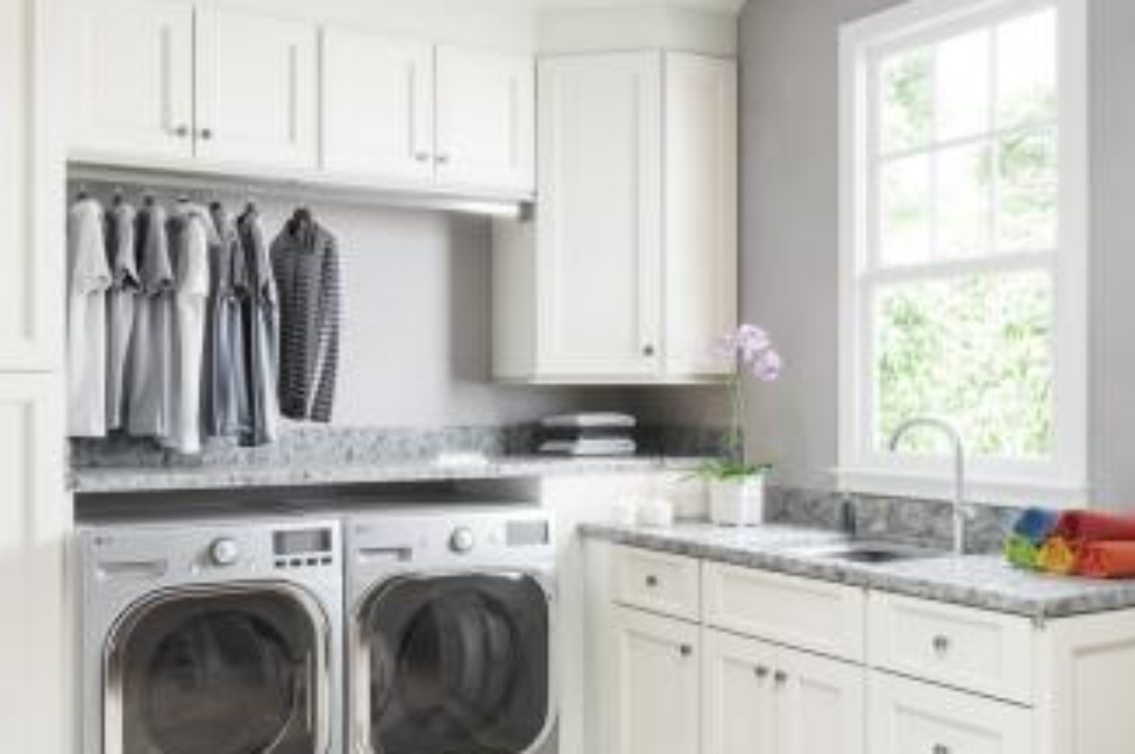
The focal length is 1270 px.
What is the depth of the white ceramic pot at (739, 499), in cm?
371.1
